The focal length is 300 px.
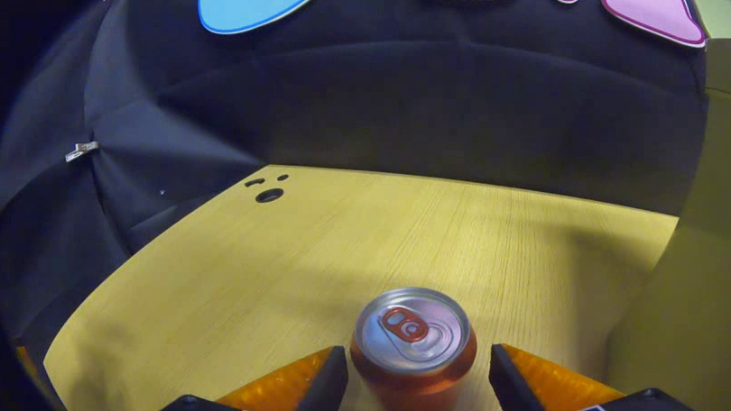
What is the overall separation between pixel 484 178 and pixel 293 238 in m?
0.325

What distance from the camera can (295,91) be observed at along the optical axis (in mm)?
463

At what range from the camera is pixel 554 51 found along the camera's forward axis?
0.802 feet

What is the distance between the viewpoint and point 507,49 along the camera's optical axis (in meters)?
0.274

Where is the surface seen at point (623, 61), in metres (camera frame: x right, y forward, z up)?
(0.289, 0.197, 0.213)

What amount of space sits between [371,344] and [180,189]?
80.1cm

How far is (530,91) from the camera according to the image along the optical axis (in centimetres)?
30.3

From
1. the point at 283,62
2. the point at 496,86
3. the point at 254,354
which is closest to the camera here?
the point at 254,354

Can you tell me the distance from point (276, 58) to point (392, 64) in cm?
20.0

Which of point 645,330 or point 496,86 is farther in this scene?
point 496,86

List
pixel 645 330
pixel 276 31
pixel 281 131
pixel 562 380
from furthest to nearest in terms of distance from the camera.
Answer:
1. pixel 281 131
2. pixel 276 31
3. pixel 645 330
4. pixel 562 380

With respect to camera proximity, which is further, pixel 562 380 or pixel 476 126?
pixel 476 126

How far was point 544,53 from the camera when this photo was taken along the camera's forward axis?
0.831ft

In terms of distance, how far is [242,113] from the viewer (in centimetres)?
54.8

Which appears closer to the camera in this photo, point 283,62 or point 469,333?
point 469,333

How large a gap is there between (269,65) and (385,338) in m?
0.496

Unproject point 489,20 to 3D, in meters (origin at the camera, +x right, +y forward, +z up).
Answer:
(0.131, 0.254, 0.258)

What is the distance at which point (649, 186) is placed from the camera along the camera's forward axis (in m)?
0.289

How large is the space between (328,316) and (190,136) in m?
0.647

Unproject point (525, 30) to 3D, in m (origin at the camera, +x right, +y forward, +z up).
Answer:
(0.172, 0.242, 0.244)

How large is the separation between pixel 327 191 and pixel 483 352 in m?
0.408

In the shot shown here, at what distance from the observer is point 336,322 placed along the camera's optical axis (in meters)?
0.255

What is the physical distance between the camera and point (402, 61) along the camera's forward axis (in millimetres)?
352
